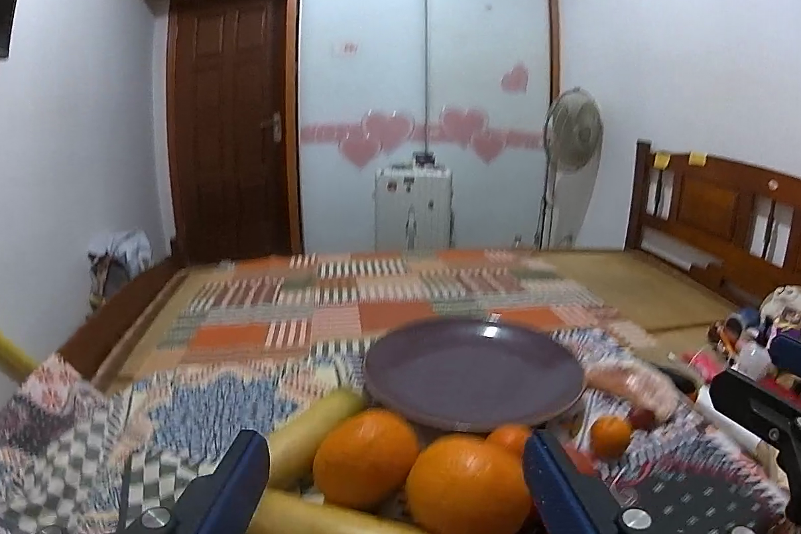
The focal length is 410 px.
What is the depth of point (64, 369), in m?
0.546
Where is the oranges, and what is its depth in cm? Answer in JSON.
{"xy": [469, 491], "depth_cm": 17.8}
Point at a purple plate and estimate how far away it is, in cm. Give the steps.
Pixel: (473, 373)
Edges: (363, 372), (584, 377)
Size in the image = √((584 − 363)² + (377 − 372)²) = 221 px
Real size ≈ 19.1 cm
Distance from the camera = focal length × real size ÷ size in the image = 410 × 19.1 ÷ 221 = 35.4 cm
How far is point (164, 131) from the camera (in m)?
2.239
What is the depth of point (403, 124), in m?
2.025
